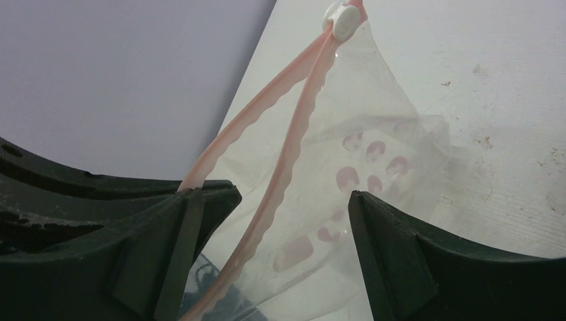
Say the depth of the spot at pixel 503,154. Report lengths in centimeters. It's roughly 32.3 cm from the lens.
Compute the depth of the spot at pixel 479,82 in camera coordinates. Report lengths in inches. The depth is 14.2 in.
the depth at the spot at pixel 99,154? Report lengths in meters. That's 0.541 m.
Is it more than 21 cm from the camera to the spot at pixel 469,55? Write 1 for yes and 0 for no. 1
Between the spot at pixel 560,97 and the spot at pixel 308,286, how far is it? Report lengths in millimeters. Just about 377 mm.
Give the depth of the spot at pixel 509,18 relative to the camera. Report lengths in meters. 0.361 m from the camera.
